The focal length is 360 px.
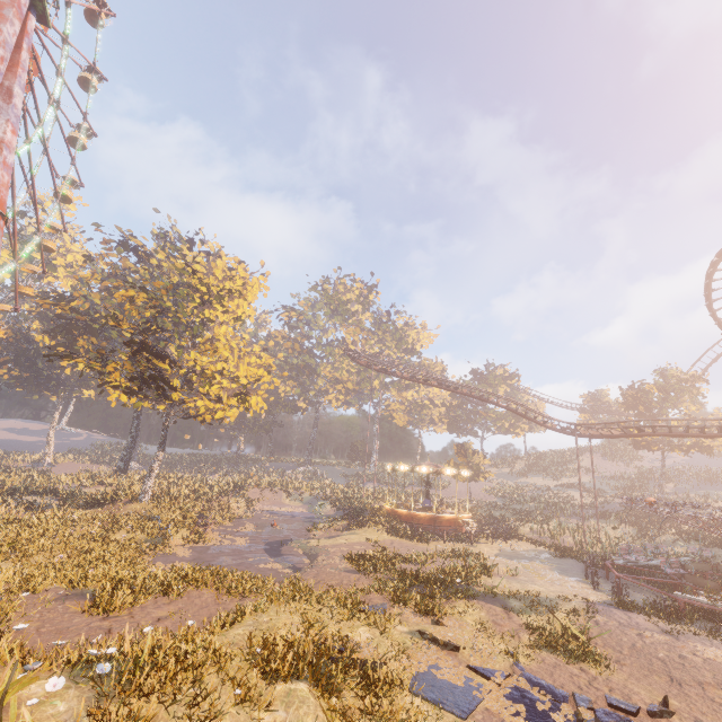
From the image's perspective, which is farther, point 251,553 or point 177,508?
point 177,508

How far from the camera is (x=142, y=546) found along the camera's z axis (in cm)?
1834

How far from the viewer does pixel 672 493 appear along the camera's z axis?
4569 centimetres

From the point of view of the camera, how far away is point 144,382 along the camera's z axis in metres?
21.7

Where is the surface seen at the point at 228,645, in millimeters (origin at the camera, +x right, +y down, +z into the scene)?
(-2998, 6442, 8164)

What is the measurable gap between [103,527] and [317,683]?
704 inches

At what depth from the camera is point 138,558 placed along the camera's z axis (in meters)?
16.5

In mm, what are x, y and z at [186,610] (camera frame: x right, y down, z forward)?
(-5262, 7544, 10898)

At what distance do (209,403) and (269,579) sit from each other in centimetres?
1319

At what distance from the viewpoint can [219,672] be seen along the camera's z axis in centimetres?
727

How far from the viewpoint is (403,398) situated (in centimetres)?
7800

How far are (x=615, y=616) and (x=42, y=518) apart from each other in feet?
85.2

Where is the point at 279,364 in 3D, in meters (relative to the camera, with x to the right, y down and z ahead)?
(-15.87, 0.77, 70.06)

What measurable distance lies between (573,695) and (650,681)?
9.20 ft

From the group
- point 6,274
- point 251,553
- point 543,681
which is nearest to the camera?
point 543,681

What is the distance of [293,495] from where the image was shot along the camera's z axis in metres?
43.0

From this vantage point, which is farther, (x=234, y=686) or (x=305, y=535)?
(x=305, y=535)

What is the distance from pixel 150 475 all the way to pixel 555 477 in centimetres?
5859

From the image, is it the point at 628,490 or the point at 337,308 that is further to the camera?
the point at 337,308

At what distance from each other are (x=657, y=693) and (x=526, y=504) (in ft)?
127

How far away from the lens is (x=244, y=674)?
277 inches

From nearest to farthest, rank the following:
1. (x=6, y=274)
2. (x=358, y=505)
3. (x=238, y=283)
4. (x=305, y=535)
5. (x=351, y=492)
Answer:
(x=305, y=535)
(x=238, y=283)
(x=358, y=505)
(x=351, y=492)
(x=6, y=274)

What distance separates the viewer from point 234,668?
7504 millimetres
